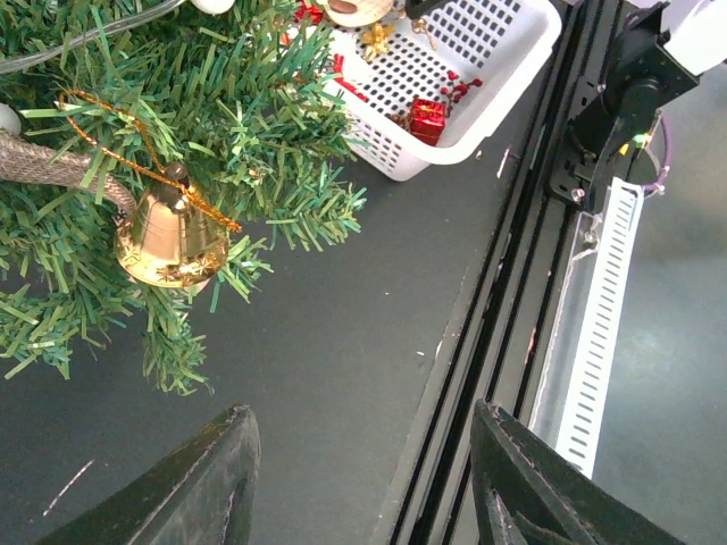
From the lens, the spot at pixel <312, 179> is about 21.7 centimetres away.
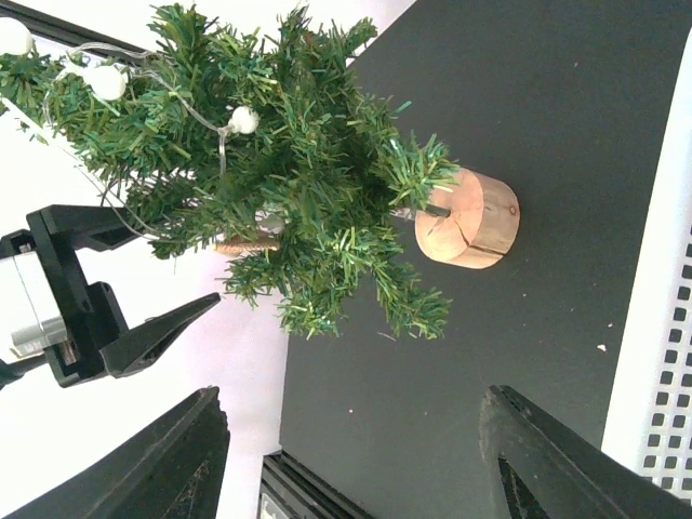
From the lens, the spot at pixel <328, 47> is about 23.5 centimetres away.
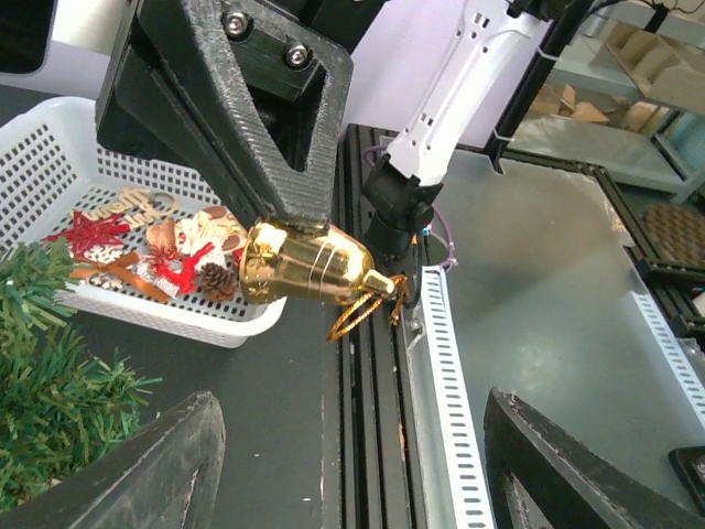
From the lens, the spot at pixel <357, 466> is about 44.0 centimetres away.
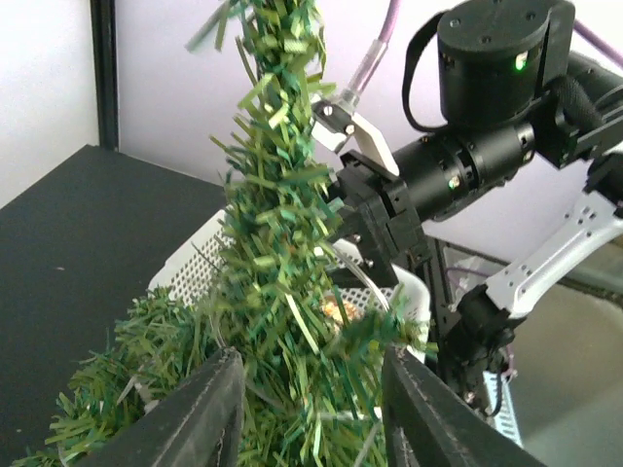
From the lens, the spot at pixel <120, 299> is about 55.1 centimetres away.
